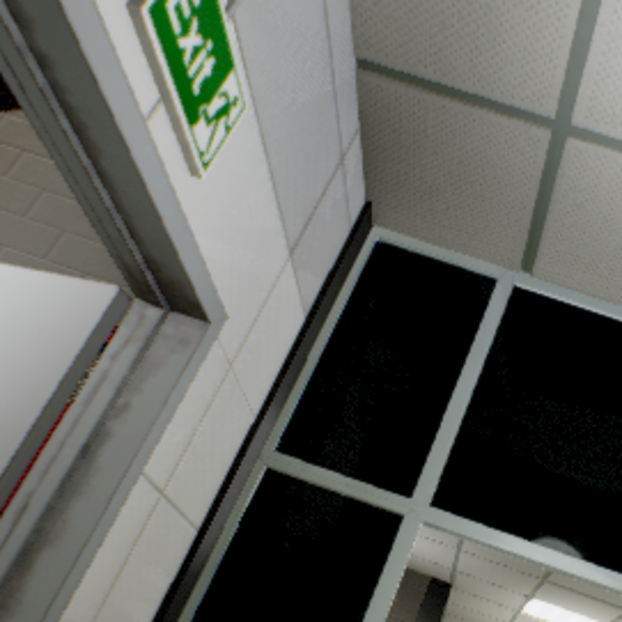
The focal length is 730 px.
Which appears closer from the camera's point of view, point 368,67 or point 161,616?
point 161,616

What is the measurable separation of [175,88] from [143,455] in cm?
99

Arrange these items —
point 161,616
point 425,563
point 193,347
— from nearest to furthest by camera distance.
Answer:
point 193,347
point 161,616
point 425,563

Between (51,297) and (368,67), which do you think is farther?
(368,67)

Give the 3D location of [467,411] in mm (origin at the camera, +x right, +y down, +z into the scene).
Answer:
(686, 442, 3129)

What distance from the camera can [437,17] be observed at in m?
2.63

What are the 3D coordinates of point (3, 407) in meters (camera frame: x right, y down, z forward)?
(-0.85, 0.30, 2.29)

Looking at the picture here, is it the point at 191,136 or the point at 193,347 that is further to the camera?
the point at 193,347

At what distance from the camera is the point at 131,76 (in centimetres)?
180

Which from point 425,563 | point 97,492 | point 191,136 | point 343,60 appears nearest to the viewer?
point 191,136

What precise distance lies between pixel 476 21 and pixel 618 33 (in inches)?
18.4

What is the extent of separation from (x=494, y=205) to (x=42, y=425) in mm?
1962

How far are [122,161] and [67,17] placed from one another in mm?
365

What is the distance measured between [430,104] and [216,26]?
3.82ft

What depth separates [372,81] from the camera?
2.99 m

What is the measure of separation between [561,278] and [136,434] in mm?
2058

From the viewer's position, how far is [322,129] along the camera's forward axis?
9.37 feet

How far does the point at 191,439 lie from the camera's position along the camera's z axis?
2.54 metres

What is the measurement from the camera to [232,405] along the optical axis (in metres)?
2.78

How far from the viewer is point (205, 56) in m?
1.97

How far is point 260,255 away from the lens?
8.71ft

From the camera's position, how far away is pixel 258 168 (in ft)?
8.09

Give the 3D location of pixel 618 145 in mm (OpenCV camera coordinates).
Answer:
(1120, -590, 2657)
